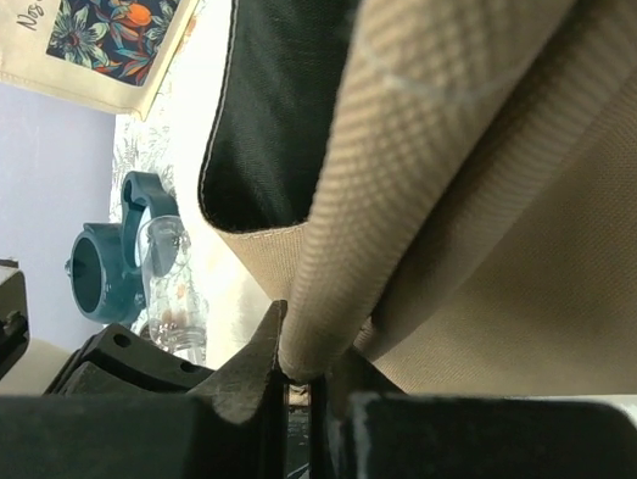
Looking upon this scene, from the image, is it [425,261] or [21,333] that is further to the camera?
[21,333]

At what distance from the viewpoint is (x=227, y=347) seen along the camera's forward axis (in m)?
0.321

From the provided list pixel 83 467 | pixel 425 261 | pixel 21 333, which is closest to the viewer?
pixel 83 467

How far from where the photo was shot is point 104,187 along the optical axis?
2.876 feet

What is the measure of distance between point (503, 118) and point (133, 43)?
2.327ft

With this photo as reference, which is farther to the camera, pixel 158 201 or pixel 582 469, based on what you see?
pixel 158 201

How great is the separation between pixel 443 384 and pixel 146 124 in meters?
0.701

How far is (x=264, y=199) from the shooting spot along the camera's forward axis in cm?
14.3

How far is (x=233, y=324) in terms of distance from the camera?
31.7 centimetres

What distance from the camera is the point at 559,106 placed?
0.204 feet

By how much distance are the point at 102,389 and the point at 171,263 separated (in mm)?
456

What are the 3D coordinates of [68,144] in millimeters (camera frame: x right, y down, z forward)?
(-449, -171, 842)

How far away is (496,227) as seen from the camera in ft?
0.262

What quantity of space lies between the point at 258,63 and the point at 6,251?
81.0 centimetres

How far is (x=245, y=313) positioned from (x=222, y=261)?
6.8cm

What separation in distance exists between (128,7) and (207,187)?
61.2 cm

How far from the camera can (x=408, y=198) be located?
0.215 ft

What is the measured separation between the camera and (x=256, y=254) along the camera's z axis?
0.458 feet

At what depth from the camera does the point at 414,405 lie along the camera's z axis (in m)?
0.034

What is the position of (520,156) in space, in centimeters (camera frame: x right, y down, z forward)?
(2.8, -1.2, 6.8)

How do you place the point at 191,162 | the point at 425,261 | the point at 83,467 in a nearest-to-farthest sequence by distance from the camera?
the point at 83,467, the point at 425,261, the point at 191,162

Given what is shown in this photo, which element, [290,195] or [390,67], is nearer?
[390,67]

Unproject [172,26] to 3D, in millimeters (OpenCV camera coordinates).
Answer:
(-204, -297, 663)
